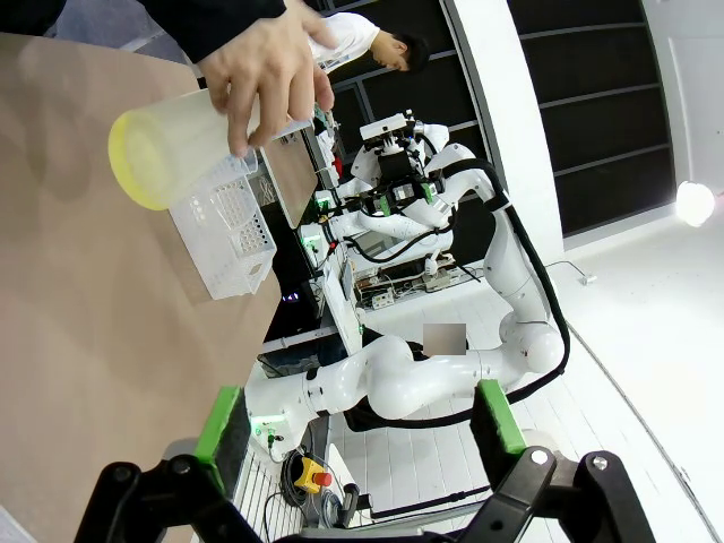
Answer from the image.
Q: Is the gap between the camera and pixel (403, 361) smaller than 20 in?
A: nope
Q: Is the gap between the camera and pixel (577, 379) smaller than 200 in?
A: yep
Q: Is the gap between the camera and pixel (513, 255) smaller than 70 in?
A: yep
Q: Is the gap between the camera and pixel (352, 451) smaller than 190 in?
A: yep
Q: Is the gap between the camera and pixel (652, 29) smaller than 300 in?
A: yep
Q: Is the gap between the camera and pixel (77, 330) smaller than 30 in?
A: yep
